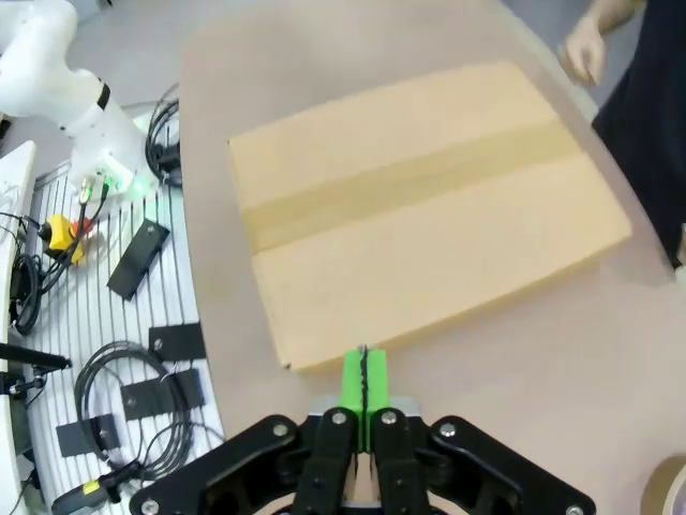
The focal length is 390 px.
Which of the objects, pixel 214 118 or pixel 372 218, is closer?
pixel 372 218

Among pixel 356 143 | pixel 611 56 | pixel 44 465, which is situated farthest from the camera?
pixel 611 56

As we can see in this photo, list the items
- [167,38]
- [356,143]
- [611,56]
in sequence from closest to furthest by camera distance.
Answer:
1. [356,143]
2. [611,56]
3. [167,38]

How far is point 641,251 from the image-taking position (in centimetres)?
38.7

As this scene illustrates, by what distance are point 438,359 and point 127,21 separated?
130.52 inches

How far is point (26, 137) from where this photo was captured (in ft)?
6.382

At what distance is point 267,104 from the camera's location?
52.2cm

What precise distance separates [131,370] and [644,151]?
2.754 feet

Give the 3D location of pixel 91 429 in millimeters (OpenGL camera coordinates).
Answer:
(-426, -273, -508)

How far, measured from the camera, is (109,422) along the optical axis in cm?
52.3

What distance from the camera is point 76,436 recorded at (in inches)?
20.24

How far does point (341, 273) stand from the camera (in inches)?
12.32

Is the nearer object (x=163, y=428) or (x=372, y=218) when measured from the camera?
(x=372, y=218)

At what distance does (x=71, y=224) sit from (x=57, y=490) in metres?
0.529

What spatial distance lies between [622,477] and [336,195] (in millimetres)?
450

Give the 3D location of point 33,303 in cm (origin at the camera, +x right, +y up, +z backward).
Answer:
(-60.0, -6.7, -56.7)

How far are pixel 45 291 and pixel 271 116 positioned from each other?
1.829ft

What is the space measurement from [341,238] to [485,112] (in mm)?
205

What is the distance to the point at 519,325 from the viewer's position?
0.381 meters

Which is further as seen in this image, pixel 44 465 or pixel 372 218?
pixel 44 465

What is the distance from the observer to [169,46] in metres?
1.976

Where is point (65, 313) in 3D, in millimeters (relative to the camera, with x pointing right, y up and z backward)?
(-544, -89, -609)

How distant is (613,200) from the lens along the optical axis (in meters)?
0.311
